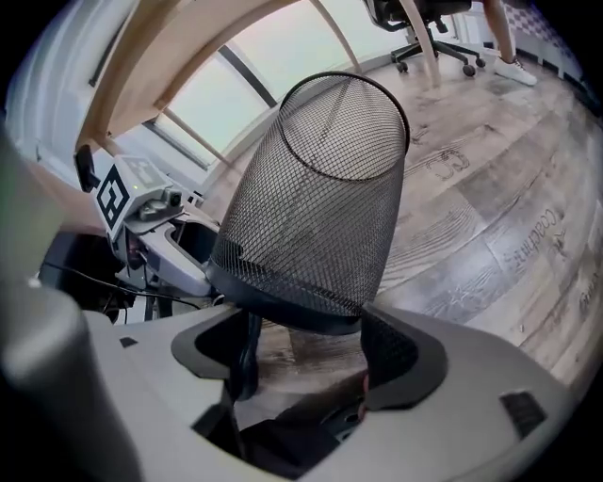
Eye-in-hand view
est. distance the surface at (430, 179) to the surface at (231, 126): 1520 mm
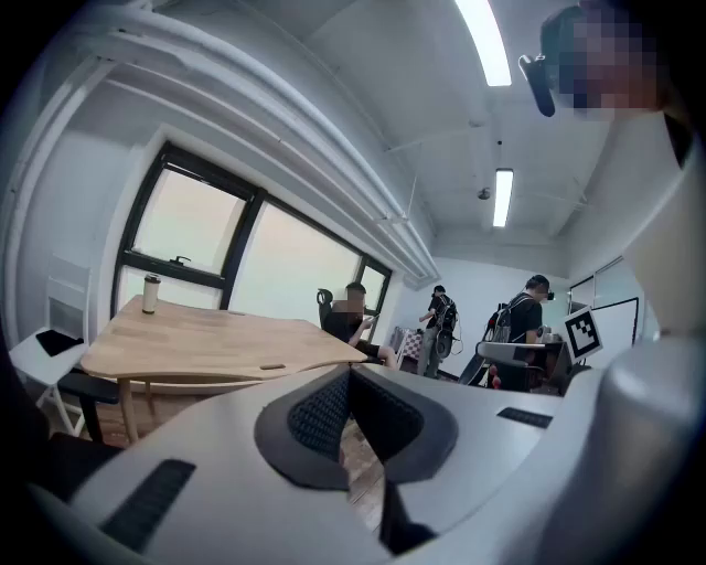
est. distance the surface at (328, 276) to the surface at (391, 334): 1929 mm
